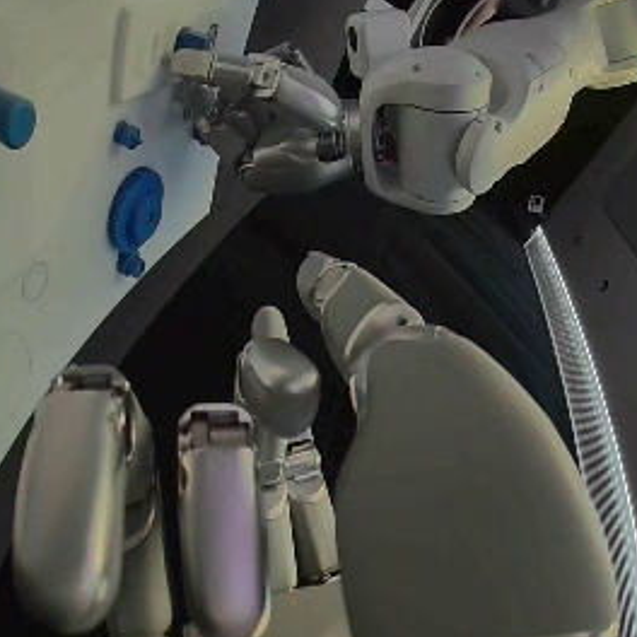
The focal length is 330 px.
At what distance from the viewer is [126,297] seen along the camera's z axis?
1.103 ft

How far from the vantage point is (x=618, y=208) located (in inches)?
71.38

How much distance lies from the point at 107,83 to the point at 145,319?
28.7 cm

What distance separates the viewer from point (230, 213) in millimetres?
563

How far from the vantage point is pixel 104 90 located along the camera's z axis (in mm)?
171

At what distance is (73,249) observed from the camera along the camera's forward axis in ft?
0.681

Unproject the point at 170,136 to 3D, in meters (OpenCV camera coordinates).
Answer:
(-0.133, -0.134, 0.268)

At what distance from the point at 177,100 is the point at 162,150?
0.039 m

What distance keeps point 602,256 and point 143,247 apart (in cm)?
274.9

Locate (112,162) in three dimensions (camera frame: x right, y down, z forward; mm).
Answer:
(-152, -97, 211)

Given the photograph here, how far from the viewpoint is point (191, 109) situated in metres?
0.278

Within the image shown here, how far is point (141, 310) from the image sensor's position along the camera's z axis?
0.385m

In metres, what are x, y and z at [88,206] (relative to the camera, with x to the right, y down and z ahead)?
(-0.168, -0.072, 0.206)

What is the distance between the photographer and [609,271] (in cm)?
173.8

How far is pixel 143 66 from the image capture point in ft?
0.605
